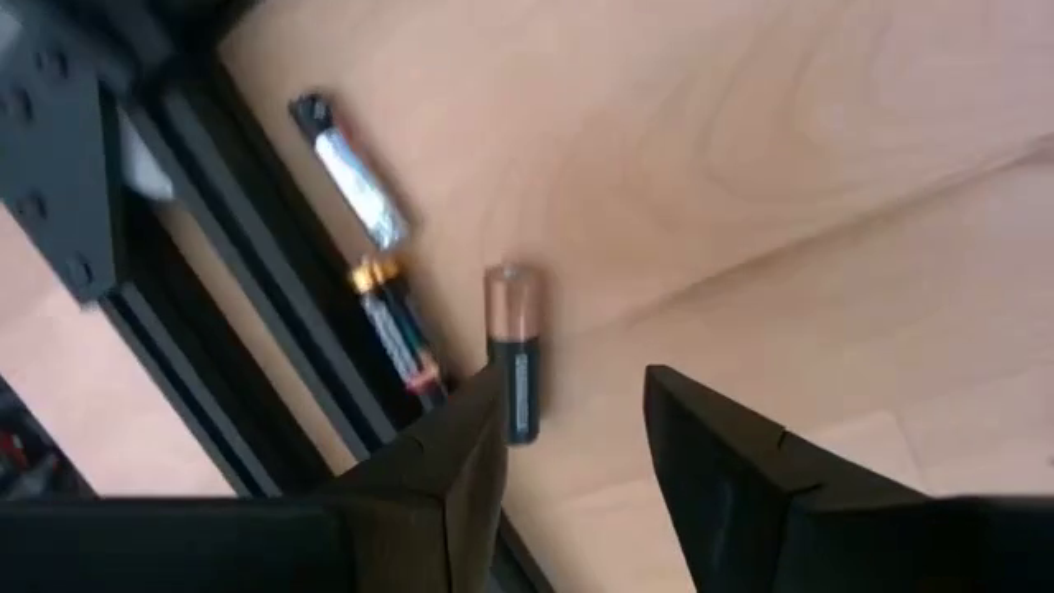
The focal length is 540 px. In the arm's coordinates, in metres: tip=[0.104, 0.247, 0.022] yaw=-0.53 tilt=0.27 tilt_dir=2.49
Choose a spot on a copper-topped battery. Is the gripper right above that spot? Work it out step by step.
Copper-topped battery: at (511, 280)
Spot straight below the gripper: (603, 337)
Gap right in the image: about -0.022 m
Gap up in the image: about 0.017 m
Image right, in the arm's axes = (cos(yaw), sin(yaw)) = (cos(-0.53), sin(-0.53)) = (0.863, -0.506)
Image up, in the arm's axes = (-sin(yaw), cos(yaw)) = (0.506, 0.863)
Move = gap right * image right + gap up * image up = -0.022 * (0.863, -0.506) + 0.017 * (0.506, 0.863) = (-0.010, 0.026) m
Target = tip + move = (0.104, 0.247) + (-0.010, 0.026) = (0.094, 0.273) m
Length of the move = sqrt((-0.010)^2 + 0.026^2) = 0.028 m
Lined up (within 0.02 m)? 0.028 >= 0.02, so no
